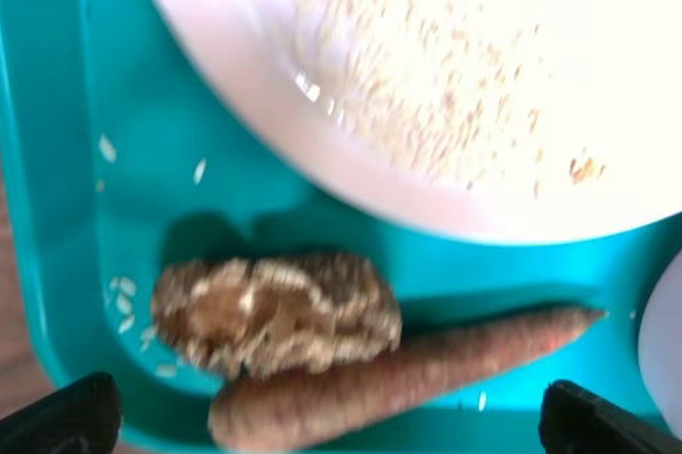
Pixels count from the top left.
TCP vertical move in camera frame for the round white plate at column 662, row 61: Up.
Aim at the carrot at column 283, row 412 image vertical direction: Down.
forward reach from the gripper tips to the round white plate at column 662, row 61: 49 mm.
L/R offset from the gripper to the round white plate at column 662, row 61: Right: 84 mm.
